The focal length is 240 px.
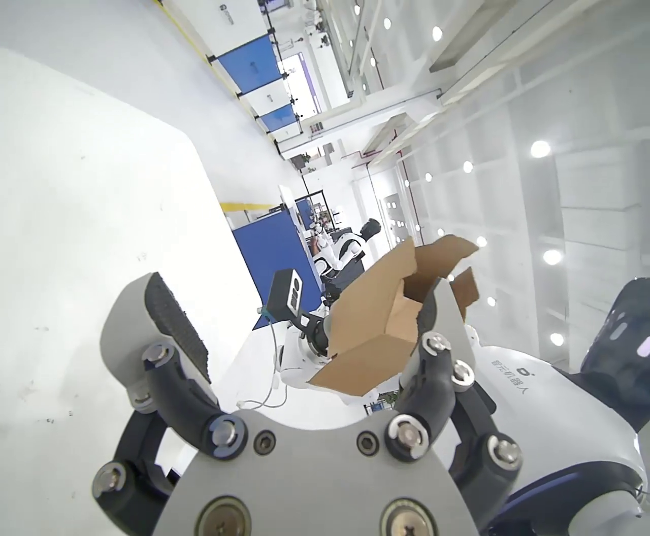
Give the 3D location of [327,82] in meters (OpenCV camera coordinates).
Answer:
(0.284, -5.155, 6.340)

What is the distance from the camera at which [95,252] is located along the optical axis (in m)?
0.32

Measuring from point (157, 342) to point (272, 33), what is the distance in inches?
211.74

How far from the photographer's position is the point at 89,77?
1.27 m

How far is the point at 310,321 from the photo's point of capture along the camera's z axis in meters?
0.39

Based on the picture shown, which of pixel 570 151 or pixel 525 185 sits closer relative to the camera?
pixel 570 151

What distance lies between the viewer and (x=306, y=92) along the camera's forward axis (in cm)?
617.0

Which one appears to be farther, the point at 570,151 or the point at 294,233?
the point at 570,151

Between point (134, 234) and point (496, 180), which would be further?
point (496, 180)

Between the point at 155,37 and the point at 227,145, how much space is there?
129.6 cm

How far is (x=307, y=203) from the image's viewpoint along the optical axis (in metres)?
3.29

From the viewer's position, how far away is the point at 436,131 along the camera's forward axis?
5.94 metres

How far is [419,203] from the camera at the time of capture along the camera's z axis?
7.58 m

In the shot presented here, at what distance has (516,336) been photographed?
17.508 feet

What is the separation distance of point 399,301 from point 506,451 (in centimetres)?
15.0

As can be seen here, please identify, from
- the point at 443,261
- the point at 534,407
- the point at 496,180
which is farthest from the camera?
the point at 496,180

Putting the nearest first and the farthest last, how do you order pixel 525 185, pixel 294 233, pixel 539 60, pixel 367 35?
pixel 294 233
pixel 539 60
pixel 525 185
pixel 367 35

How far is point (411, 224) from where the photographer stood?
301.91 inches

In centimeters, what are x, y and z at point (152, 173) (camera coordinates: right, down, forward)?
(-34.3, -21.1, 49.1)

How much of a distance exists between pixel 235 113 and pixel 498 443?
5317mm

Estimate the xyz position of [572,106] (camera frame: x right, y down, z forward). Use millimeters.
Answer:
(3495, -2297, 2933)

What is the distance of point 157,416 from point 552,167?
5381 mm

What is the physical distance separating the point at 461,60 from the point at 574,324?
17.900 feet
